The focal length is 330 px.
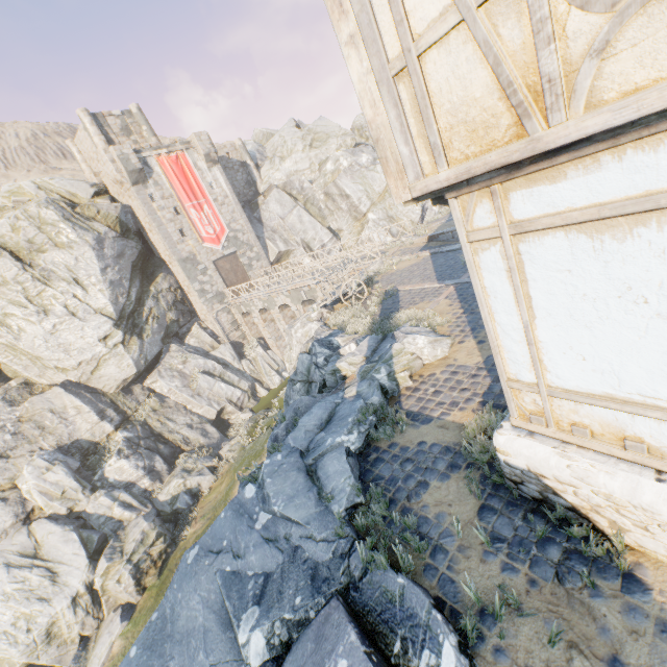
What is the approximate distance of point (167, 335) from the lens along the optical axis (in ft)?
96.1

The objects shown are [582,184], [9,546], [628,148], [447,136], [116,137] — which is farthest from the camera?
[116,137]

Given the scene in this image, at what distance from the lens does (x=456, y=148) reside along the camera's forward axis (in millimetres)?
2736

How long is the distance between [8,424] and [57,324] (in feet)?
23.0

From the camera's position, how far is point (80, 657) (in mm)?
15109

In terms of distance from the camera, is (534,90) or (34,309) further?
(34,309)

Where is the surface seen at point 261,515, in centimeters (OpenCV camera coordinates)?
(-124, 312, 571)

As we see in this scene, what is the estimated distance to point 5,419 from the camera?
71.4 feet

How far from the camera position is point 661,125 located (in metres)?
1.94

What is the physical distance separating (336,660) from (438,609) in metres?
1.44

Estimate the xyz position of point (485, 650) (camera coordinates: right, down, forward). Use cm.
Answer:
(147, 308, 323)

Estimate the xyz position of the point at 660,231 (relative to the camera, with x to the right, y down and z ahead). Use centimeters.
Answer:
(218, -68, 222)

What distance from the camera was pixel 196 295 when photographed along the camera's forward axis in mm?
30438

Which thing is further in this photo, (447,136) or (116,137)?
(116,137)

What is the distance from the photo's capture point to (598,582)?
10.9 feet

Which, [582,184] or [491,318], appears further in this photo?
[491,318]

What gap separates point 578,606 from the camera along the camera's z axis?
3.24 metres

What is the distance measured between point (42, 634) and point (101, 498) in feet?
19.7

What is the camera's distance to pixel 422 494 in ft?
16.5

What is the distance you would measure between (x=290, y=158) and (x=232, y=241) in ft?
44.4

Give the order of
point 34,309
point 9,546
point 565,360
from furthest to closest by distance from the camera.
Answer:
point 34,309 > point 9,546 > point 565,360

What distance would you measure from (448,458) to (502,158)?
4.48m

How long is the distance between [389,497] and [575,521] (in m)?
2.40
